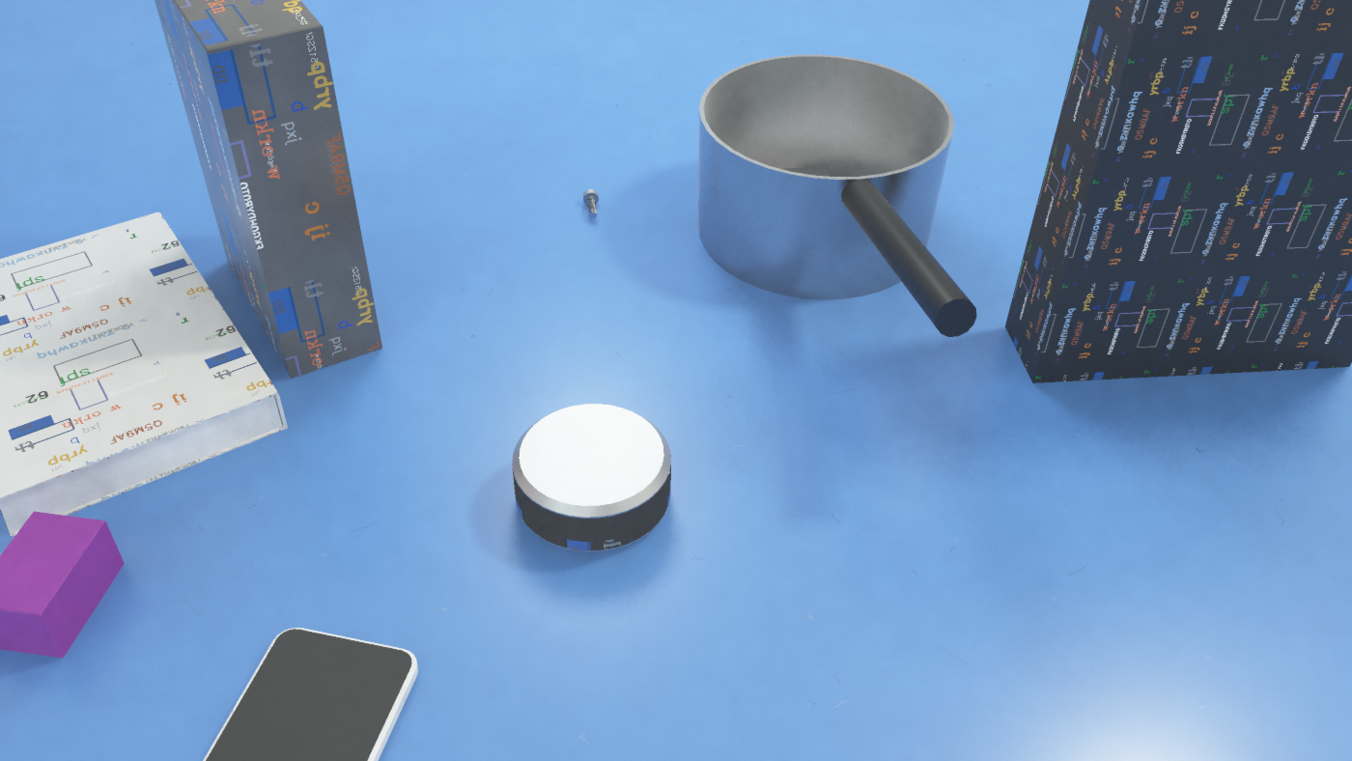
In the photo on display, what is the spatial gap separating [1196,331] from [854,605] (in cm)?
29.1

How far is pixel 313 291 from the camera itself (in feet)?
2.286

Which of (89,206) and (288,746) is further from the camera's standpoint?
(89,206)

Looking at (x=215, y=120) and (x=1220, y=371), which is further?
(x=1220, y=371)

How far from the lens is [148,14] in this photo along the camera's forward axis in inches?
43.50

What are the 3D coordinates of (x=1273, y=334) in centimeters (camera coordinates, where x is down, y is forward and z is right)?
(-2.8, 72.8, 36.6)

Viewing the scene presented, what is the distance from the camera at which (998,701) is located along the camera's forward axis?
22.18 inches

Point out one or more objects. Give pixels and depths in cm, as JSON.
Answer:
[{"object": "bolt", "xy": [591, 202], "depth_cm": 86.5}, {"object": "book", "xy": [117, 370], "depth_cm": 68.6}]

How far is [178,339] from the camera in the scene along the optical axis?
70.8 cm

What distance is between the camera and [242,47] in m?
0.592

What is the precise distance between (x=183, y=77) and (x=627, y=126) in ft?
1.210

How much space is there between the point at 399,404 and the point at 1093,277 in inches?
16.28

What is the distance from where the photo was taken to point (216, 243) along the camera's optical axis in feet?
2.726

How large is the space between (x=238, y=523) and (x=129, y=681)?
0.102 metres

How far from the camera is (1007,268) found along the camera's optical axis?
2.715 feet

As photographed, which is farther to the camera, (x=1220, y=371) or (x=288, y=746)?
(x=1220, y=371)

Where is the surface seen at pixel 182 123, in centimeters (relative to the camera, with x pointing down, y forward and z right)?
(-20.7, 95.5, -39.7)

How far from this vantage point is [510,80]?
1.021 m
